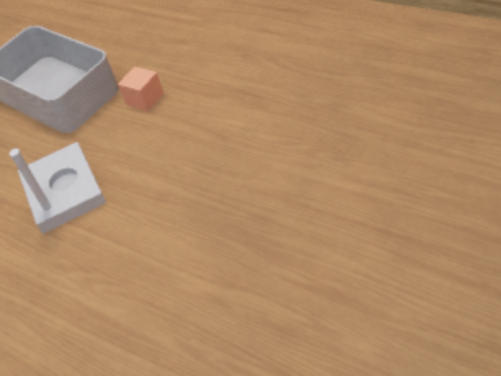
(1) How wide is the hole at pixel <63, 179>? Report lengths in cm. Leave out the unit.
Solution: 2.5
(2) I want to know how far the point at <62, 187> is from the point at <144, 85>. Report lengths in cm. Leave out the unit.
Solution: 11.5
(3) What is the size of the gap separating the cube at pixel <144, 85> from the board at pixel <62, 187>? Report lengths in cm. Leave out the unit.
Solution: 6.3
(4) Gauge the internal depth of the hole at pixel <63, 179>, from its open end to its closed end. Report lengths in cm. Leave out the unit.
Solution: 0.8
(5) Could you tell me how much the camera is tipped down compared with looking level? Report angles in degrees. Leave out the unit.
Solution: 48
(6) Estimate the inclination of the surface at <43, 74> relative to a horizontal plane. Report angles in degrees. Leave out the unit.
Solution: 0
